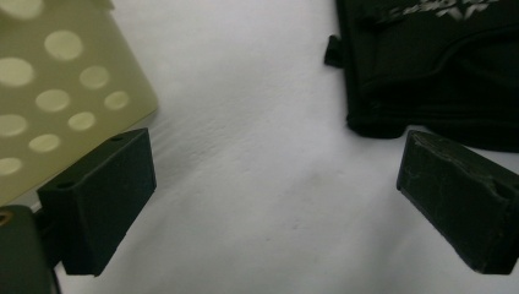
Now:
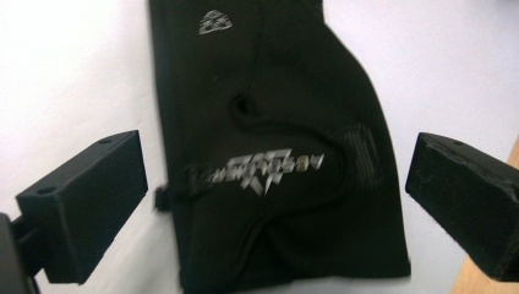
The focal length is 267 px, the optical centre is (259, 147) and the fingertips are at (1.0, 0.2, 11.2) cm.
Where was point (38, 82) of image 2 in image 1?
out of view
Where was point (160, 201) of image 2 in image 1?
[333, 52]
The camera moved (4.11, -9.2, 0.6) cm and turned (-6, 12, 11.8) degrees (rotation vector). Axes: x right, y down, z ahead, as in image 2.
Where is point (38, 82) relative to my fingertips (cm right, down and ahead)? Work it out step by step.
In image 1: out of view, so can't triangulate
Estimated depth ≈ 14.5 cm
Right of the camera ≈ -12.2 cm
Down from the camera ≈ -3.6 cm
From the fingertips = (right, down, depth) − fingertips = (-12.2, -3.6, 14.5) − (1.0, 0.2, 11.2) = (-13.2, -3.8, 3.3) cm
Between the fingers? no
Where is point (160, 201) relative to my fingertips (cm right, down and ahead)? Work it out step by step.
In image 1: (333, 52)
Lens distortion: small
Without the rotation = (333, 52) rotated by (6, -12, -11.8) degrees = (254, 15)
Parallax in y = 15 − 201 = -186 px
Pixels from centre = 15 − 147 = -132 px
Depth = (focal length × move down − pixels from centre × move ahead) ÷ parallax = (267 × (-9.2) − (-132) × 0.6) ÷ (-186) = (-2456.4 − (-79.2)) ÷ (-186) = -2377.2 ÷ (-186) = 12.8 cm
Right of the camera = (x − centre x) × depth ÷ focal length = (160 − 259) × 12.8 ÷ 267 = -4.7 cm
Down from the camera = (y − centre y) × depth ÷ focal length = (201 − 147) × 12.8 ÷ 267 = 2.6 cm
From the fingertips = (right, down, depth) − fingertips = (-4.7, 2.6, 12.8) − (1.0, 0.2, 11.2) = (-5.7, 2.4, 1.6) cm
Between the fingers? no
